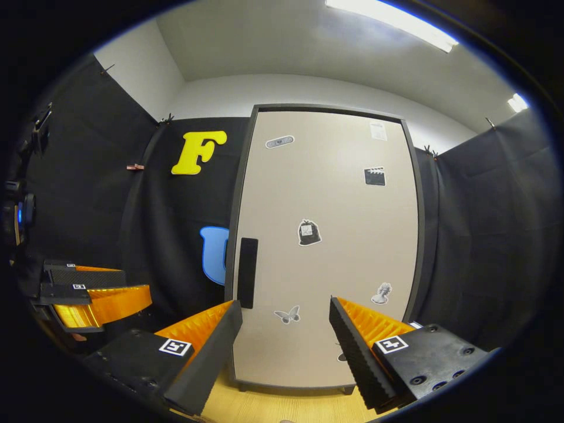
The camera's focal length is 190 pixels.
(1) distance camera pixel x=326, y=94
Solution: Approx. 116.1 centimeters.
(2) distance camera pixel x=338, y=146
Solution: Approx. 34.8 centimeters.
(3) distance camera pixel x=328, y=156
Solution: Approx. 34.7 centimeters.
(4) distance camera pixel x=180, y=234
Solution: Approx. 78.5 centimeters.
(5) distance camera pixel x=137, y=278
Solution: Approx. 68.5 centimeters.
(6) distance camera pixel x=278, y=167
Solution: Approx. 36.2 centimeters.
